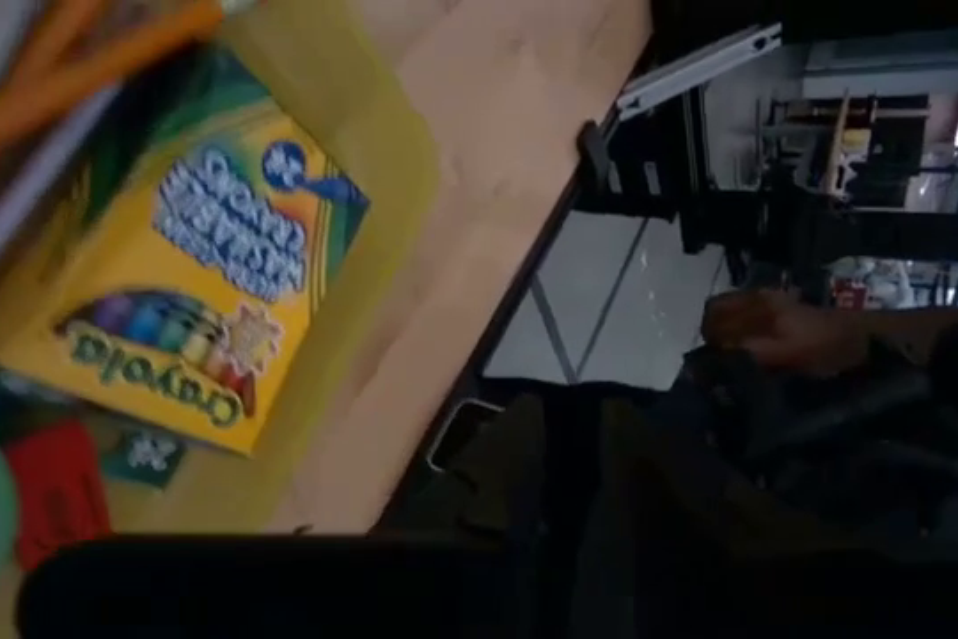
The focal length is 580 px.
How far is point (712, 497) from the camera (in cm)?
6.6
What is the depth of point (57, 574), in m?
0.034
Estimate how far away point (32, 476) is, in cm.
14.3
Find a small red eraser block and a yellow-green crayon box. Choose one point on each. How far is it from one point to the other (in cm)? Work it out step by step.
Small red eraser block: at (52, 458), depth ≈ 14.6 cm
Yellow-green crayon box: at (148, 309), depth ≈ 14.5 cm
Difference in the image plane ≈ 4.6 cm
Depth difference = 14.6 - 14.5 = 0.1 cm
Total distance = √(difference in the image plane² + depth difference²) = √(4.6² + 0.1²) = 4.6 cm
